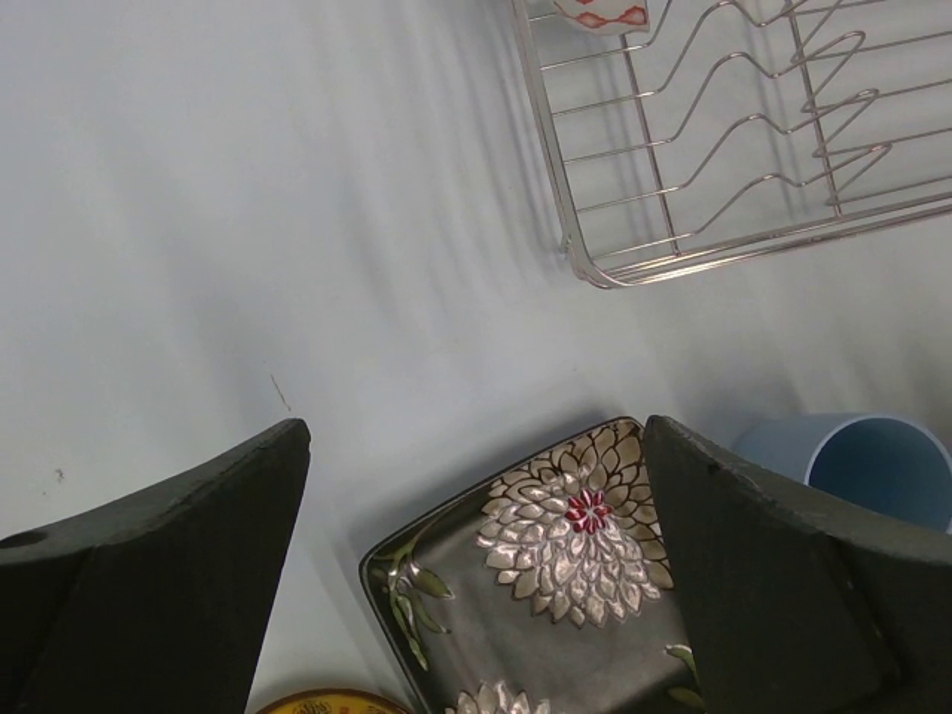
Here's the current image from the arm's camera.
Would the fingertips move past the floral plate near x=580, y=595 with the gripper advancing 2 centimetres? Answer: no
If the floral plate near x=580, y=595 were picked up and set down at the light-blue cup near x=863, y=461, which way would it have moved across the image: left or right? Answer: right
